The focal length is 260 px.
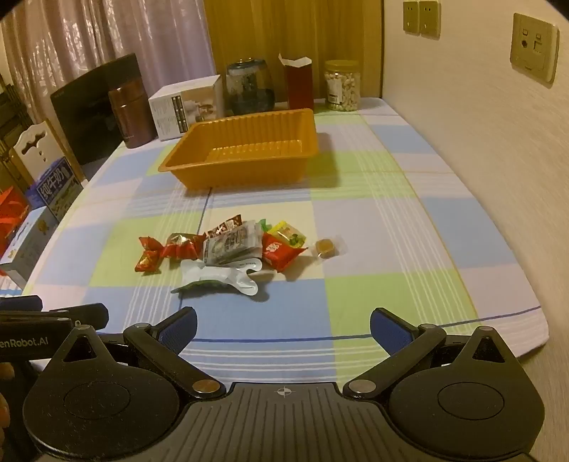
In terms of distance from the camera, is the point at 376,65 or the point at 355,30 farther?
the point at 376,65

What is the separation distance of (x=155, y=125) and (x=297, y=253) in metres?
0.57

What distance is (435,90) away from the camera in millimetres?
420

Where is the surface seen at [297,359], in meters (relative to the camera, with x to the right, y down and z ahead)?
(0.013, 0.109, 0.244)

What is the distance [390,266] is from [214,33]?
74.1cm

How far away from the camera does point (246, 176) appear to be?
0.42 metres

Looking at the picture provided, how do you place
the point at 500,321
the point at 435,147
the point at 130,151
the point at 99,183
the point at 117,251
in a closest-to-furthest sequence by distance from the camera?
the point at 500,321 < the point at 117,251 < the point at 435,147 < the point at 99,183 < the point at 130,151

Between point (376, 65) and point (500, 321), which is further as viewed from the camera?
point (376, 65)

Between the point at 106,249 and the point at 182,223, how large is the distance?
144mm

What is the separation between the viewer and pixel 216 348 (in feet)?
0.85

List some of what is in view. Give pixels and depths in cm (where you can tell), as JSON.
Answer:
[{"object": "counter", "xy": [409, 220], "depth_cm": 35.3}, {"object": "orange tray", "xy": [245, 156]}]

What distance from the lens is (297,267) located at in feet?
1.05

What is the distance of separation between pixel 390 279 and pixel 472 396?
26.5cm

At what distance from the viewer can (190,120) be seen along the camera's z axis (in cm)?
60.5

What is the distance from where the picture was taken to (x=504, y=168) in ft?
0.94

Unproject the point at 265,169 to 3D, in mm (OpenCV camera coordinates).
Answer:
(-29, -122, 409)

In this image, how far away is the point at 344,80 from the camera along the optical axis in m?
0.58

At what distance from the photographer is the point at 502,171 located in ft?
0.96
